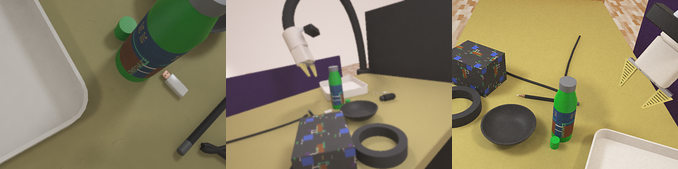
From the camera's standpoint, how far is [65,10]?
0.878 ft

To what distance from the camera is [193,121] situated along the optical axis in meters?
0.28

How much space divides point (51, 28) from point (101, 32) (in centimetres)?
6.0

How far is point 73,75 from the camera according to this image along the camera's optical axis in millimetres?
232

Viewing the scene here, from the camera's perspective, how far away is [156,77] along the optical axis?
276 millimetres

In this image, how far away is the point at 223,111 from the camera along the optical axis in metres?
0.29

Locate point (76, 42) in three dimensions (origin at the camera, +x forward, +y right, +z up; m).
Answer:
(0.263, -0.035, 0.041)

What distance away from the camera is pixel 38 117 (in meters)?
0.23

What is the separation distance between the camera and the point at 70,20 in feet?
0.87

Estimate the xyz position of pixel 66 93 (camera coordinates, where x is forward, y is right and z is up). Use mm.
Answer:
(244, -42, -8)

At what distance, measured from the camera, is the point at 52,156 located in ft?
0.76

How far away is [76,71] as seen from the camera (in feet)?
0.74

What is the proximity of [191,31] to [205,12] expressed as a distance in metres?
0.02

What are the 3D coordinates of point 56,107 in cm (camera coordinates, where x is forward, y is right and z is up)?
(23.9, -5.0, -2.0)
